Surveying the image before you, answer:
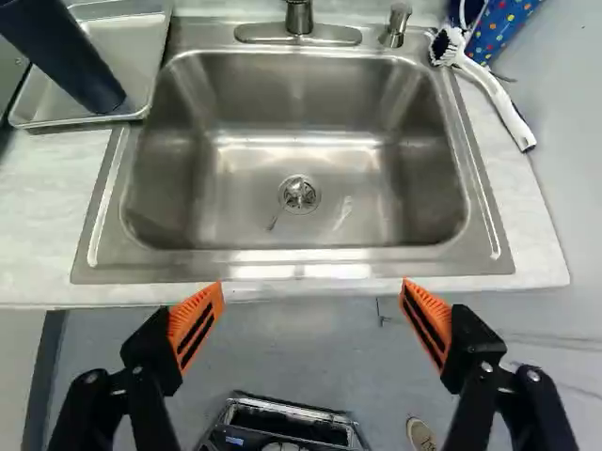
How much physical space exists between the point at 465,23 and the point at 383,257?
0.492m

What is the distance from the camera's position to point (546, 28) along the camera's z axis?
35.8 cm

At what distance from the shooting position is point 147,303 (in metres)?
0.297

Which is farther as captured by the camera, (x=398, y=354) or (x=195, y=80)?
(x=398, y=354)

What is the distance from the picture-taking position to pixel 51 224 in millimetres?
315

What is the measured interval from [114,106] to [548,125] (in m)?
0.734

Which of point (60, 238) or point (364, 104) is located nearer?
point (60, 238)

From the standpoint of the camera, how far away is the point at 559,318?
1.165 ft

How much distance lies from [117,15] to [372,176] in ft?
2.166

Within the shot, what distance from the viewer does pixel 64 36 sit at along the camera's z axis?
0.267 meters

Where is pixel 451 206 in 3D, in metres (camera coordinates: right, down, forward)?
(0.247, -0.048, 0.389)

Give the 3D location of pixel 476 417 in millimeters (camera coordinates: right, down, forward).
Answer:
(64, 70, 83)

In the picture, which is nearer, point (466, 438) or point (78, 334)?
point (466, 438)

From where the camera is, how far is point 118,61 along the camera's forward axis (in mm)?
407

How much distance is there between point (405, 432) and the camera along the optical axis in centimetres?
96.4

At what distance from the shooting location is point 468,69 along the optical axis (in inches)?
16.73

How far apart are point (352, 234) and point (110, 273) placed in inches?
17.83

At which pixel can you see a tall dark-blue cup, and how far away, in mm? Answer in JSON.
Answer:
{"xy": [71, 57], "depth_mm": 284}
